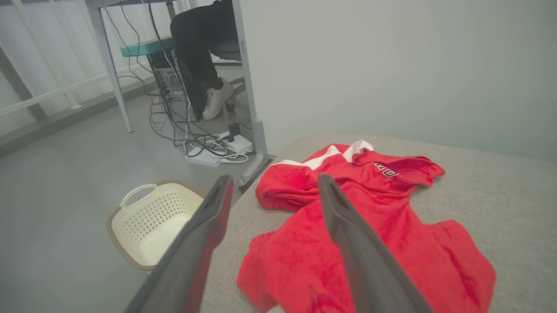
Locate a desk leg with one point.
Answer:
[244,65]

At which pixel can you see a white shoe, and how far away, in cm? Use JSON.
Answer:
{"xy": [215, 98], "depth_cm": 146.8}

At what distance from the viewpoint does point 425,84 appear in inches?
21.57

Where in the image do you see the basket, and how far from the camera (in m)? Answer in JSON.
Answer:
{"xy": [152, 213], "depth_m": 0.755}

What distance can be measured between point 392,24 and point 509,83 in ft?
0.978

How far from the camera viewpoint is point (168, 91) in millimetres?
1288

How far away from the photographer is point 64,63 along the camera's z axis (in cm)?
146.2

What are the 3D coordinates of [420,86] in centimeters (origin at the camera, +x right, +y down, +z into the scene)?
(36.9, -16.7, 55.5)

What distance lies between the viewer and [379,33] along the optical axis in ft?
1.740

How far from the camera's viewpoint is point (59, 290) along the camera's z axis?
66.0cm

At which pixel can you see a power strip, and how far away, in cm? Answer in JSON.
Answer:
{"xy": [205, 160], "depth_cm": 113.6}

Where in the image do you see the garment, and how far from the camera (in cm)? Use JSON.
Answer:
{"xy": [391, 226], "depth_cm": 22.1}

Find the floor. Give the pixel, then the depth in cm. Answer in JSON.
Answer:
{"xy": [65, 182], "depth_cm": 112.0}

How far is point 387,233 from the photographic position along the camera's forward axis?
21.5cm

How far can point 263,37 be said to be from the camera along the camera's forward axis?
0.656m

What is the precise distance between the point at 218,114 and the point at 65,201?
939 millimetres

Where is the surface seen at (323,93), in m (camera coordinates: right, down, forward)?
(0.143, -0.179, 0.676)

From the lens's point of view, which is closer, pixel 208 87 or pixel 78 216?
pixel 78 216

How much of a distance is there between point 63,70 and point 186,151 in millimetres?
1174

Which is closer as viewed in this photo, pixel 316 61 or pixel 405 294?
pixel 405 294

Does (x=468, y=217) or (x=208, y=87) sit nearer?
(x=468, y=217)

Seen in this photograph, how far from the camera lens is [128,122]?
1.461 meters

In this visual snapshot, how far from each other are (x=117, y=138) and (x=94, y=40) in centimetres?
81.8
